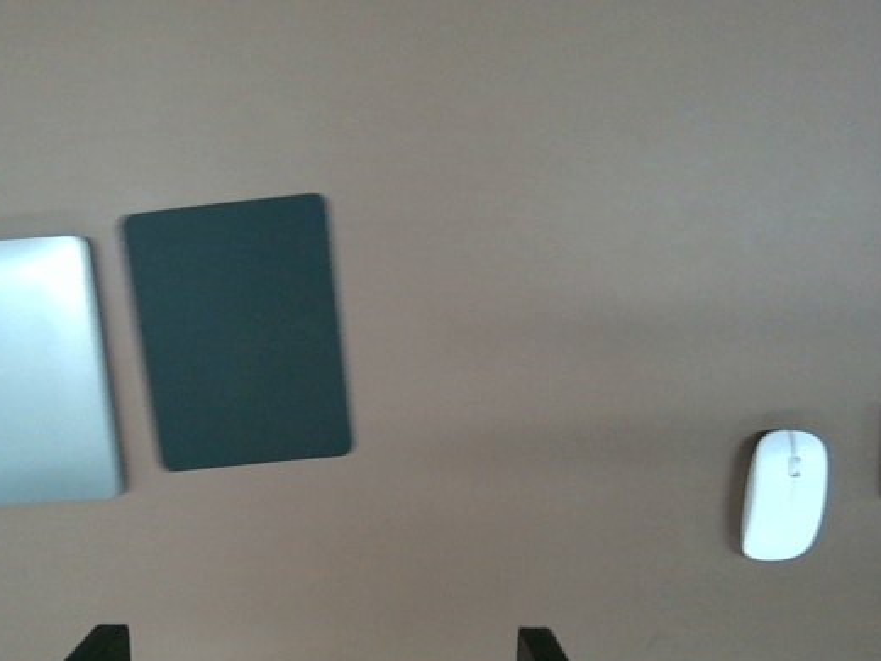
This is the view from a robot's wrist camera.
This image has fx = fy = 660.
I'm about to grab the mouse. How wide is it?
6.7 cm
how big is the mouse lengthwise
11.1 cm
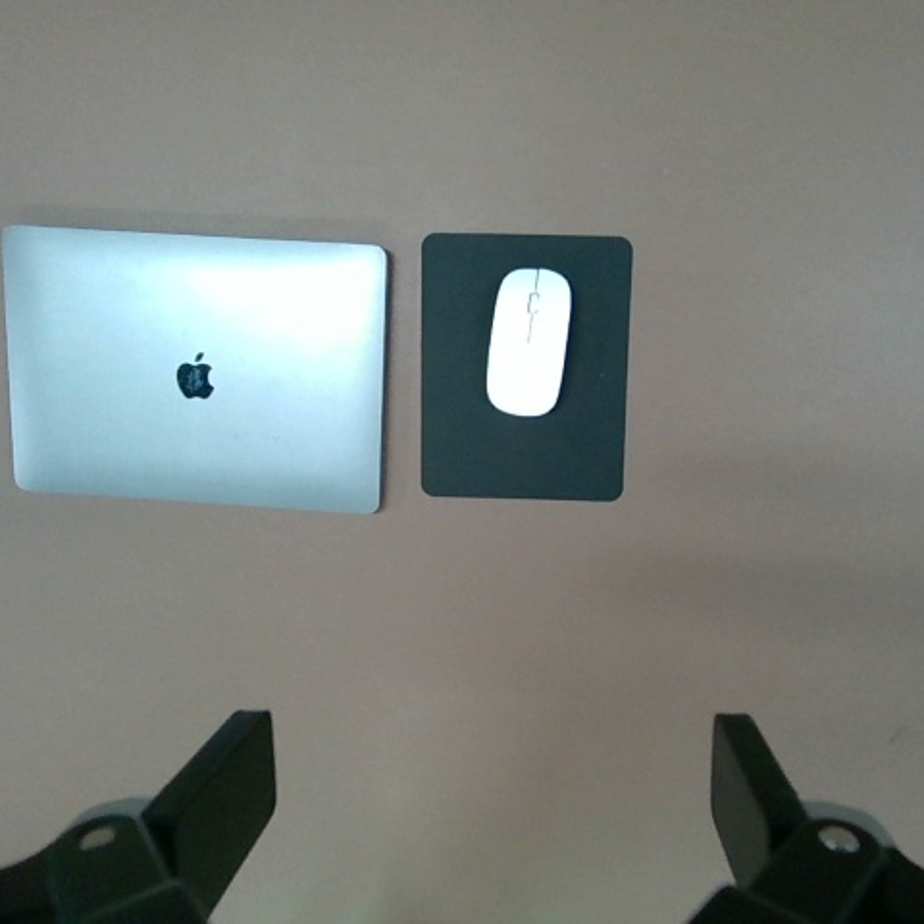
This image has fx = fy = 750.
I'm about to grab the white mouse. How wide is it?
5.7 cm
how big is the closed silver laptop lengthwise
30.8 cm
